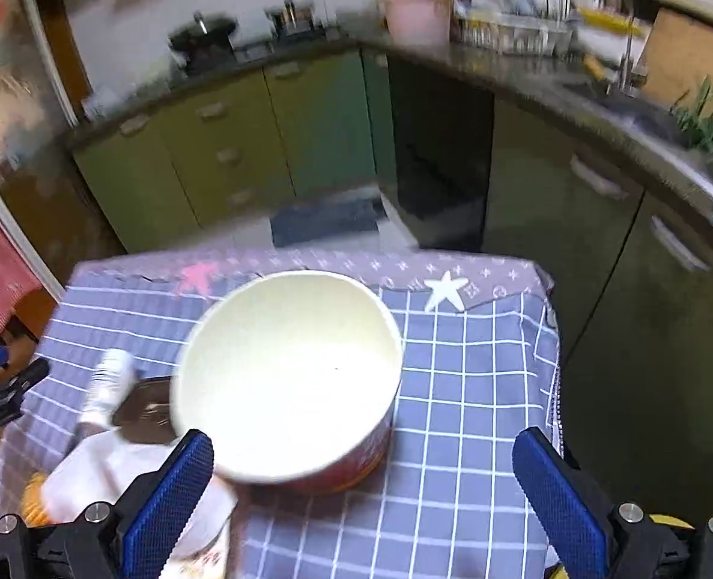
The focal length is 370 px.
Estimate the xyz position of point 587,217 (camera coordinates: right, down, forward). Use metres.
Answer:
(0.402, -0.138, 0.552)

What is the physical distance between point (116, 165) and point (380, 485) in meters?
1.612

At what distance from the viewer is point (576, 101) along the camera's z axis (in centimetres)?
54.3

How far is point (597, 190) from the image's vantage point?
0.504m

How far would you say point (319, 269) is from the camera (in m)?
0.366

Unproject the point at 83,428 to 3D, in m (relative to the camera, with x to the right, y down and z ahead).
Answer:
(-0.257, 0.121, 0.258)

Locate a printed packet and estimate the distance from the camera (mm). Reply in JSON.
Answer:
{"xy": [199, 562], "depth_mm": 177}

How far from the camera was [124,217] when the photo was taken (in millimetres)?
1447

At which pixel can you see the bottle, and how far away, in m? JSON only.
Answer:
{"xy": [109, 385], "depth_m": 0.279}

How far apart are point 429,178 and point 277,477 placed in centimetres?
117.0

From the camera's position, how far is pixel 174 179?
1.429 metres

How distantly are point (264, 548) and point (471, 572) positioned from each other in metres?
0.149

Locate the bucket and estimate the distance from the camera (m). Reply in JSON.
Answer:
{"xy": [289, 370], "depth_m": 0.246}

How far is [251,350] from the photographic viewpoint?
23.6 centimetres

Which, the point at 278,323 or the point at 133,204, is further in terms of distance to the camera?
the point at 133,204

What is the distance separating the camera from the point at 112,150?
1.218m

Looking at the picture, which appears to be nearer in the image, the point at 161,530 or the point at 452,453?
the point at 161,530

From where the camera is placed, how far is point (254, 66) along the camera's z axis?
1.228m

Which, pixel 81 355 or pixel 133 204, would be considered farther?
pixel 133 204

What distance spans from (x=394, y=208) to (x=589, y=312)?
3.863 ft
